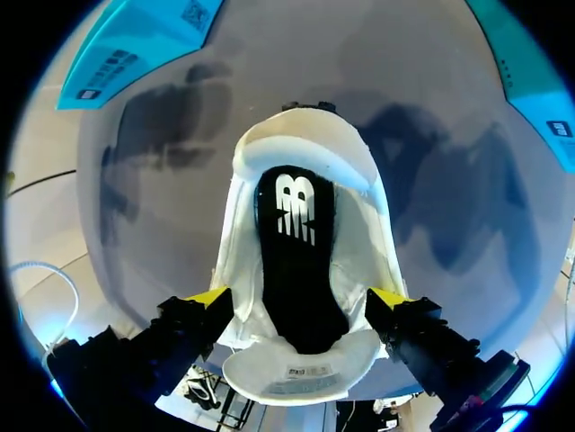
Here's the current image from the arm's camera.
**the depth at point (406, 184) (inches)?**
6 inches.

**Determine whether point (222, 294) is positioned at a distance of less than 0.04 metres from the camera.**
Nope.

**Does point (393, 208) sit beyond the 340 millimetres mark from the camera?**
Nope.

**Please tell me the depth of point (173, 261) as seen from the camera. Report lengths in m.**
0.23 metres.

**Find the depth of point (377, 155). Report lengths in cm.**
15 centimetres.

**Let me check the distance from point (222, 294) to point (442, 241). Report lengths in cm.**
21 centimetres.

